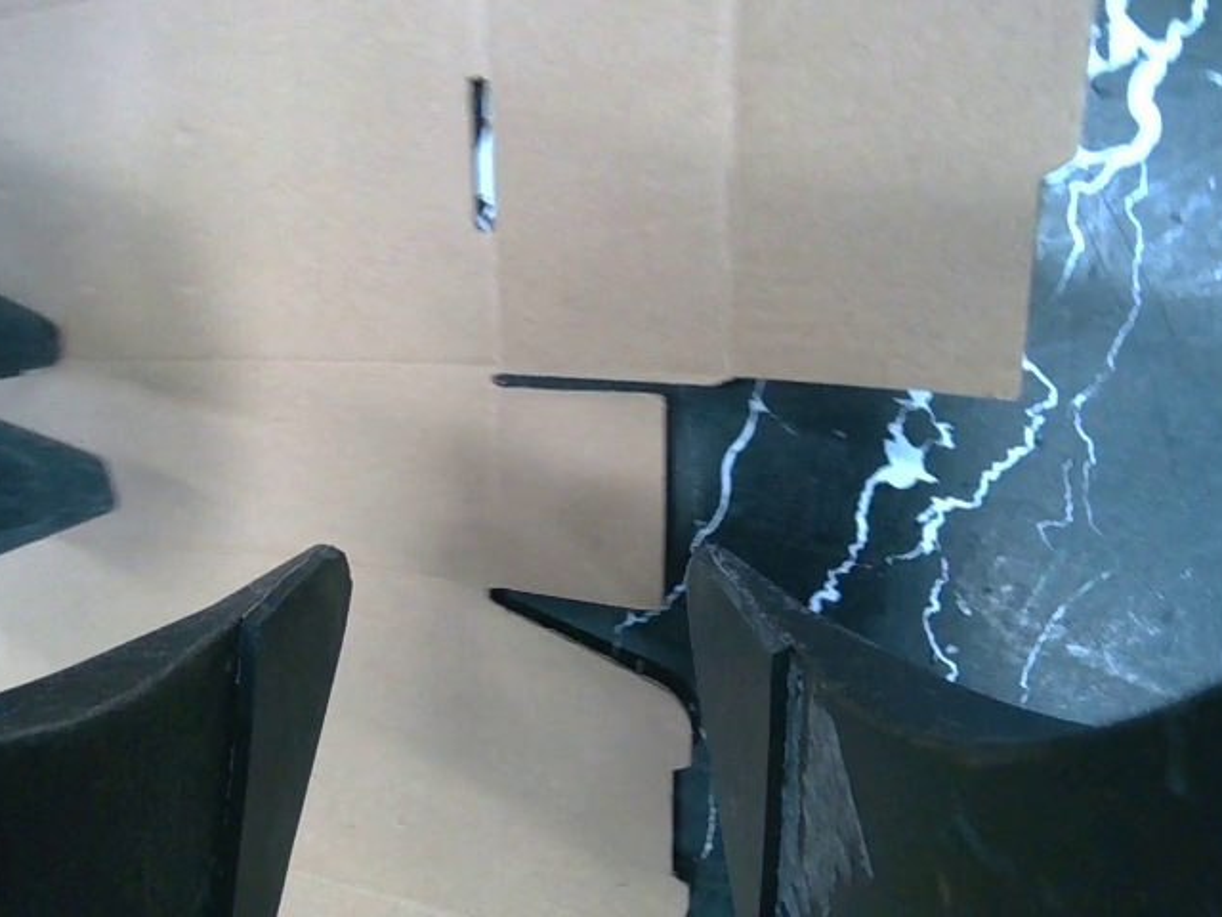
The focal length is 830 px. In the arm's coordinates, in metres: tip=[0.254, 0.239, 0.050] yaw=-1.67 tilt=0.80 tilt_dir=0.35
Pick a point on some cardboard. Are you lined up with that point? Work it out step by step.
Cardboard: at (201, 153)
Going straight down, the gripper lands at: (580, 523)
Gap right in the picture ~ -0.096 m
Gap up in the picture ~ 0.083 m
Picture right, in the arm's axes = (cos(yaw), sin(yaw)) = (cos(-1.67), sin(-1.67)) = (-0.099, -0.995)
Picture up, in the arm's axes = (-sin(yaw), cos(yaw)) = (0.995, -0.099)
Move = gap right * picture right + gap up * picture up = -0.096 * (-0.099, -0.995) + 0.083 * (0.995, -0.099) = (0.092, 0.087) m
New position = tip + move = (0.254, 0.239) + (0.092, 0.087) = (0.346, 0.326) m
Distance to move = sqrt(0.092**2 + 0.087**2) = 0.127 m
Lined up (within 0.02 m)? 0.127 >= 0.02, so no
